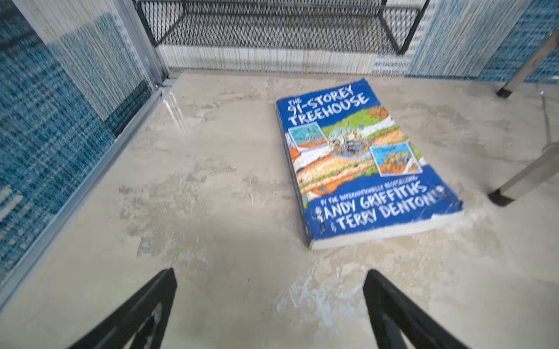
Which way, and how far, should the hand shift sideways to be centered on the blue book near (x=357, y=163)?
Roughly 0.095 metres to the right for the blue book near (x=357, y=163).
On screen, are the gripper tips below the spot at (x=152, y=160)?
Yes.
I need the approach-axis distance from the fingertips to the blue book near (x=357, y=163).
Roughly 0.122 metres.
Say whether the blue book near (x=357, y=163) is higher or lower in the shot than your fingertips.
In the shot, the blue book near (x=357, y=163) appears higher than the fingertips.
